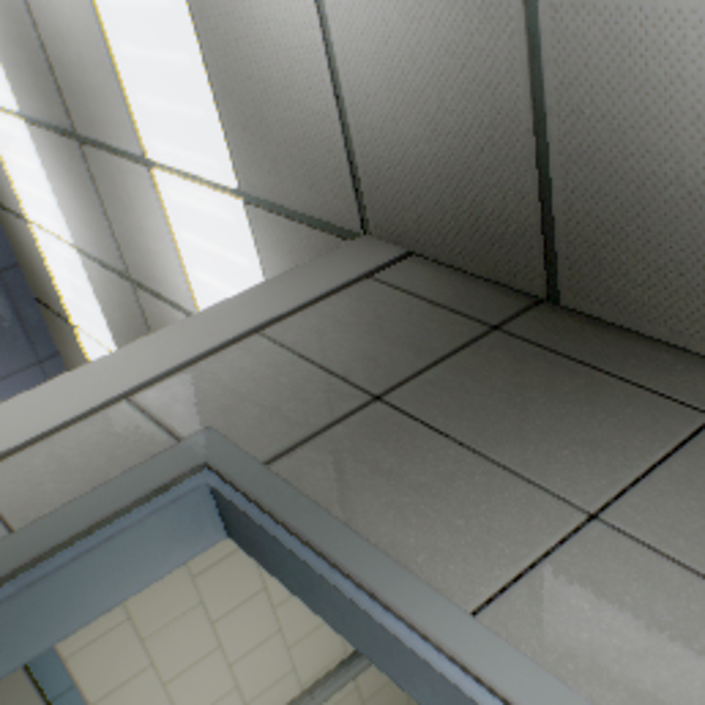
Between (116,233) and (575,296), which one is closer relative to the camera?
(575,296)

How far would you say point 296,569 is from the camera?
2.10 meters

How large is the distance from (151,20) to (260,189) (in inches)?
36.6

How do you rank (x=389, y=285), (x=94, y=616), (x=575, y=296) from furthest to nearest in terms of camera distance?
(x=389, y=285)
(x=575, y=296)
(x=94, y=616)

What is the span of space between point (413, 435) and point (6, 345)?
7548 millimetres

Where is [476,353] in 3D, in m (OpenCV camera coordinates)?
(0.39, 0.01, 2.66)

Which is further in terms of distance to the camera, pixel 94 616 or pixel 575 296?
pixel 575 296

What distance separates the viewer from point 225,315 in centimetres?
316

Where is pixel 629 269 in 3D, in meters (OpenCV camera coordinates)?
(0.81, -0.24, 2.47)

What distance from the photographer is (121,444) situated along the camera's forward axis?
2.62m

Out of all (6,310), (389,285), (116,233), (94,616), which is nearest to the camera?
(94,616)

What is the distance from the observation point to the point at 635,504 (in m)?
1.95

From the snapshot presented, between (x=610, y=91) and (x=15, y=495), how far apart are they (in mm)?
1933

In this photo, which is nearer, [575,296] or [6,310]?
[575,296]

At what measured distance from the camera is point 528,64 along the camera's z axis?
2457 millimetres

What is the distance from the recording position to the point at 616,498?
1.98 m

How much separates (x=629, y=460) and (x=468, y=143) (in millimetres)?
1217

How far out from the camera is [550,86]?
242 cm

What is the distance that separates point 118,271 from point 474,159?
4194 mm

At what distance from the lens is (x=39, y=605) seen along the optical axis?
219 centimetres

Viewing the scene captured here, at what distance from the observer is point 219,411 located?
267cm

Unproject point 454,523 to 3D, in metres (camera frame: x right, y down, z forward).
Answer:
(0.25, 0.41, 2.03)

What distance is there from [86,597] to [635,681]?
4.52 feet
